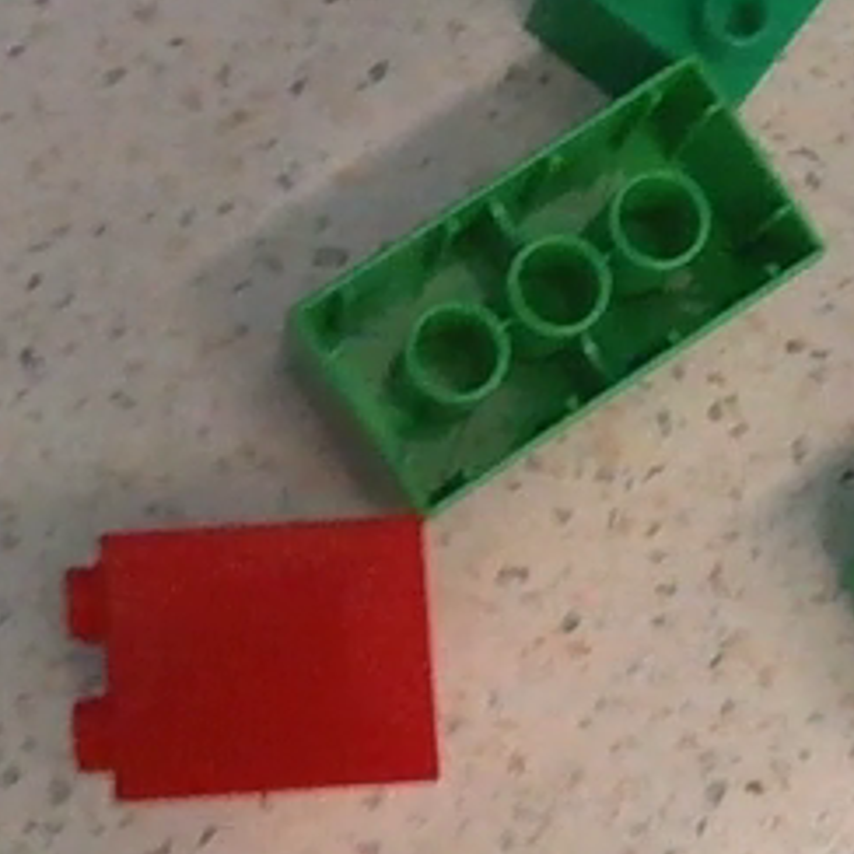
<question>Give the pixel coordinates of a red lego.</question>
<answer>(257, 659)</answer>
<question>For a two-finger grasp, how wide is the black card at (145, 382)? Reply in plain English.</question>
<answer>I'd need a view that shows the black card, and this one doesn't.</answer>
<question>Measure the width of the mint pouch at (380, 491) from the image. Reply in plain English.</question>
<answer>I can't tell, because I don't see any mint pouch.</answer>
